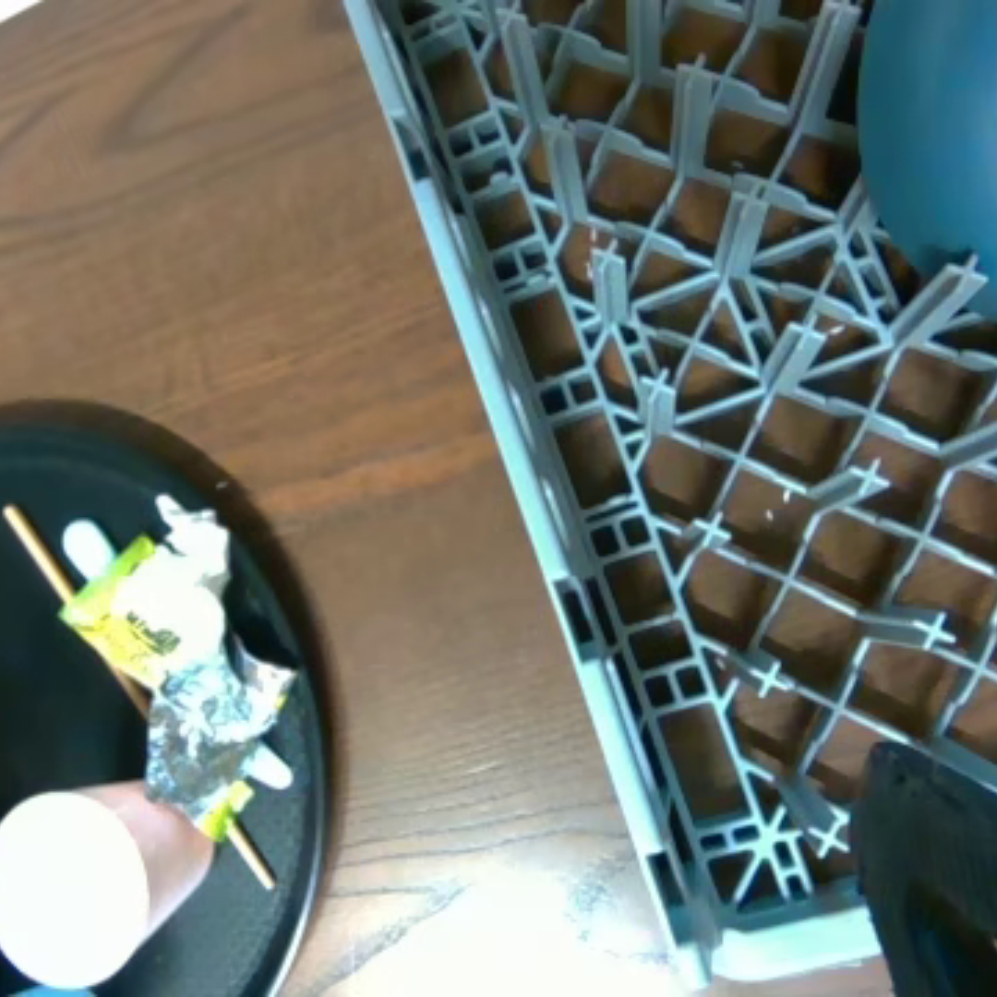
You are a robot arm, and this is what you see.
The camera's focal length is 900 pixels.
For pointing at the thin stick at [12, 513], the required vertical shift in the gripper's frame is down.
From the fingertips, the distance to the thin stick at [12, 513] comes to 0.437 m.
